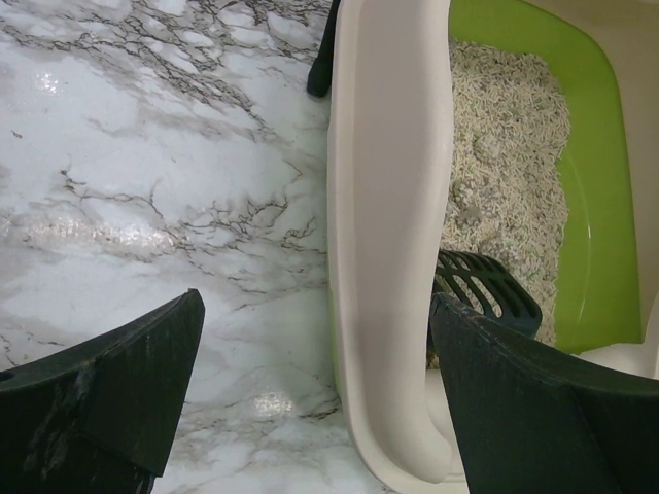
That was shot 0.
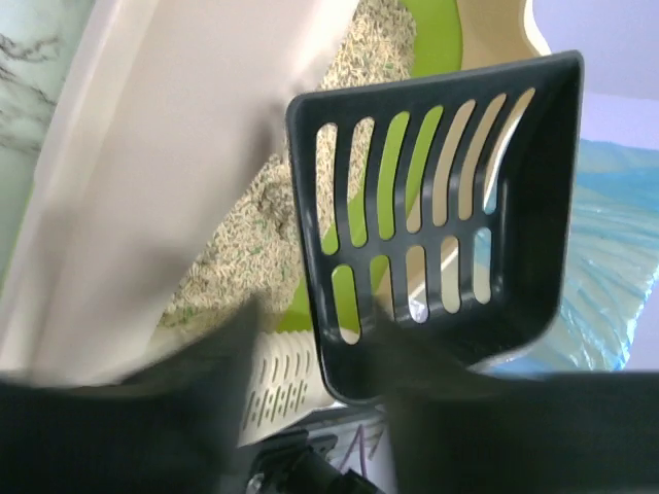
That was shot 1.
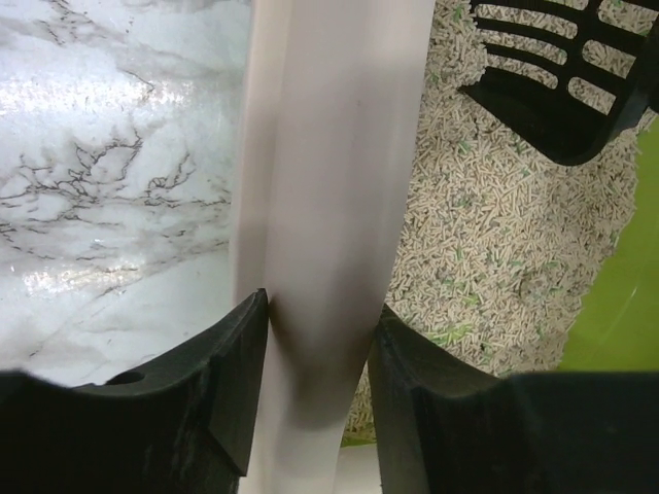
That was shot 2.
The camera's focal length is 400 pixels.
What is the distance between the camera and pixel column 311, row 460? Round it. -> About 15 centimeters.
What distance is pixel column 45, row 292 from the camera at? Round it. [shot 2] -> Estimated at 21 centimeters.
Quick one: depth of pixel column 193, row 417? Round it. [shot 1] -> Pixel column 193, row 417 sits about 10 centimeters away.
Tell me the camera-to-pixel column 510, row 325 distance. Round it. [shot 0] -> Depth: 26 centimeters.
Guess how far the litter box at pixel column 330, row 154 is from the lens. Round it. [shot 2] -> About 11 centimeters from the camera.
